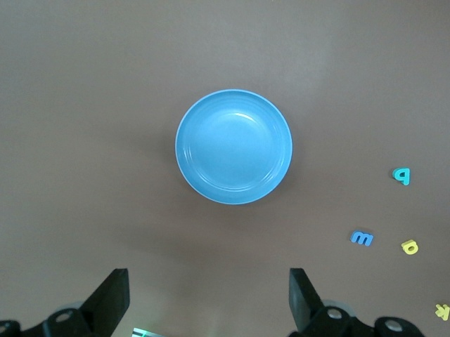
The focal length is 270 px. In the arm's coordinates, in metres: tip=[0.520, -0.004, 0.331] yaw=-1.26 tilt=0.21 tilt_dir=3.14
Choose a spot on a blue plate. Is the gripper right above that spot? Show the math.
Blue plate: at (233, 142)
Going straight down, the gripper lands at: (233, 152)
Offset right in the picture: about 0.001 m
Offset up in the picture: about 0.019 m
Picture right, in the arm's axes = (cos(yaw), sin(yaw)) = (cos(-1.26), sin(-1.26)) = (0.306, -0.952)
Picture up, in the arm's axes = (-sin(yaw), cos(yaw)) = (0.952, 0.306)
Move = offset right * picture right + offset up * picture up = 0.001 * (0.306, -0.952) + 0.019 * (0.952, 0.306) = (0.018, 0.005) m
Goal = tip + move = (0.520, -0.004) + (0.018, 0.005) = (0.538, 0.001) m
Length of the move = sqrt(0.018^2 + 0.005^2) = 0.019 m
Lined up (within 0.02 m)? 0.019 < 0.02, so yes
